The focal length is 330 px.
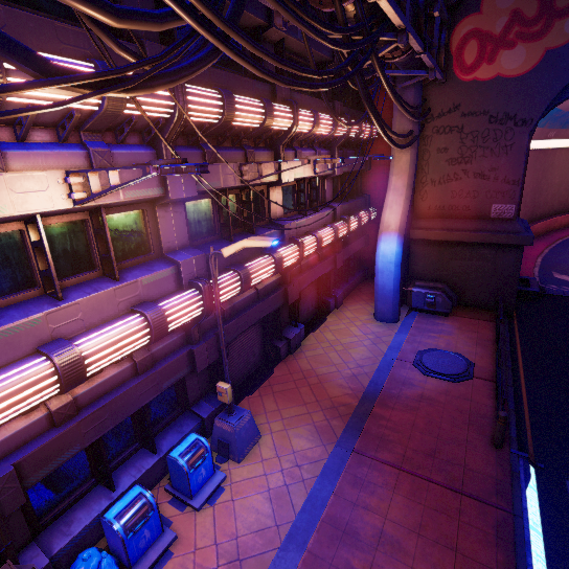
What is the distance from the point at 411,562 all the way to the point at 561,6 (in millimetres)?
19001

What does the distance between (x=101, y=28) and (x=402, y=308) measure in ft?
55.4

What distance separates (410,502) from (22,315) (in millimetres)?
8911

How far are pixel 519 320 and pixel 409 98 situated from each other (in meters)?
11.6

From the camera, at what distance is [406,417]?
10.4m

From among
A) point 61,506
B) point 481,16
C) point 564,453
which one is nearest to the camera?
point 61,506

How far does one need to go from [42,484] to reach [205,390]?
14.3 feet

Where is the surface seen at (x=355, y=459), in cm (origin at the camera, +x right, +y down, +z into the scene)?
(188, 464, 913)

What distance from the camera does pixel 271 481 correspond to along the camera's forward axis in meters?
8.66

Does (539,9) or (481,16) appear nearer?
(539,9)

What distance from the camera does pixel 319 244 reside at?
13.8 m

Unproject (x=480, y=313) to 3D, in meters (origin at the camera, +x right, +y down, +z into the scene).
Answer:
(9.74, 1.39, 16.66)

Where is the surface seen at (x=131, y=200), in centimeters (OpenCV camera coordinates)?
(-323, -179, 700)

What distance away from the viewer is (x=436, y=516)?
25.0ft

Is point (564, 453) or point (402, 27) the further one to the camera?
point (564, 453)

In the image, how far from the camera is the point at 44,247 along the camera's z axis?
588 centimetres

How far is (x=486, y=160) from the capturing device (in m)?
15.3

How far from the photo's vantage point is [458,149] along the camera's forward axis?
15.7 meters

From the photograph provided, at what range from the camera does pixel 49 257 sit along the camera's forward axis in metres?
5.97

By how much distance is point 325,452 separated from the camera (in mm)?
9395

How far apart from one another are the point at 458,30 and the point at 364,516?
1853cm

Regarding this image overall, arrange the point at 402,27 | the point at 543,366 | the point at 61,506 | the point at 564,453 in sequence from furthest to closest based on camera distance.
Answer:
the point at 543,366 > the point at 564,453 > the point at 402,27 > the point at 61,506

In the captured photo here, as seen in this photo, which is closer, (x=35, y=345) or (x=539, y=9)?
(x=35, y=345)
